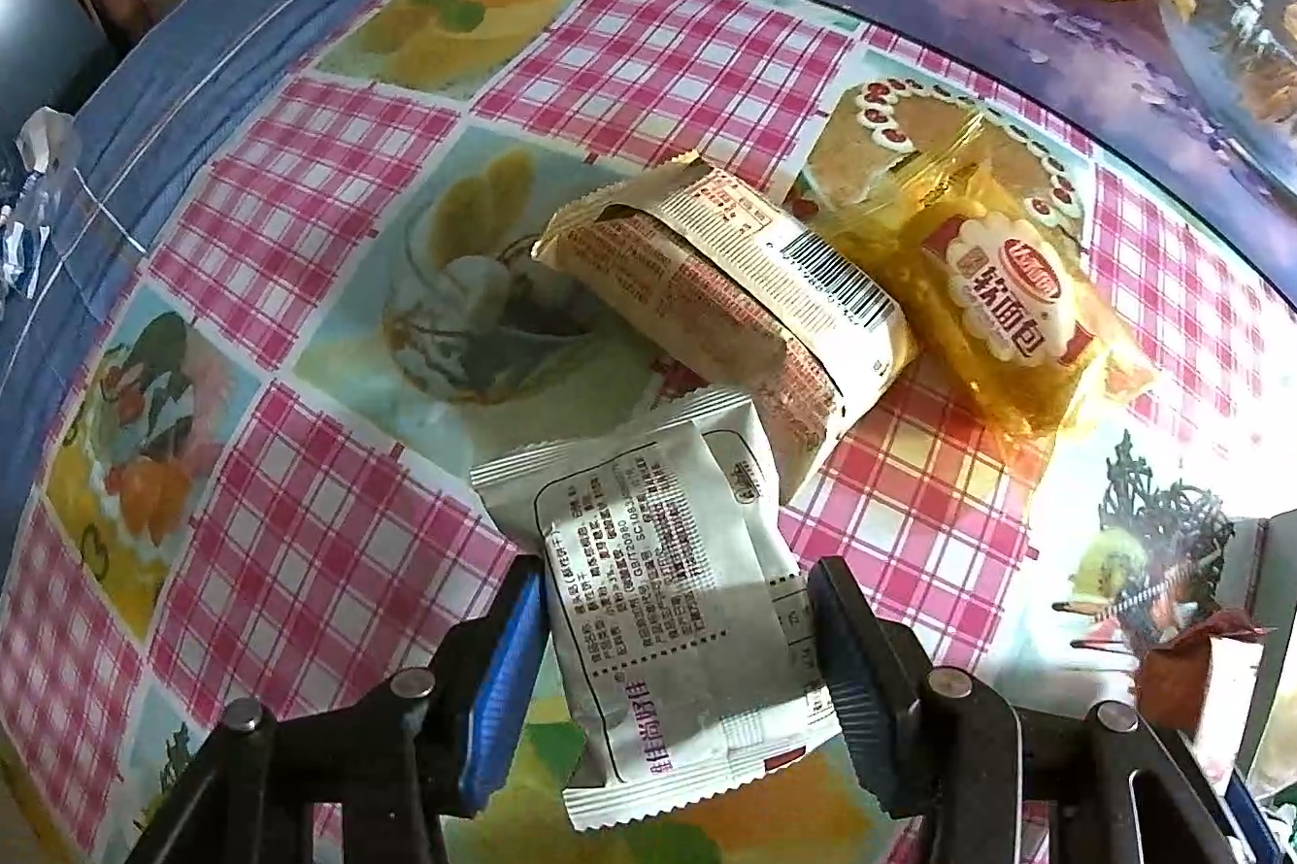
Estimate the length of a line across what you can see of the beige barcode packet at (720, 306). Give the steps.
True size ≈ 4.7 cm
Edges: (672, 356), (800, 224)
Apparent size = √((800 - 672)² + (356 - 224)²) = 184 px
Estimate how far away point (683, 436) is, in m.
0.119
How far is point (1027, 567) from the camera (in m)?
0.154
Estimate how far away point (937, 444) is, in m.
0.165
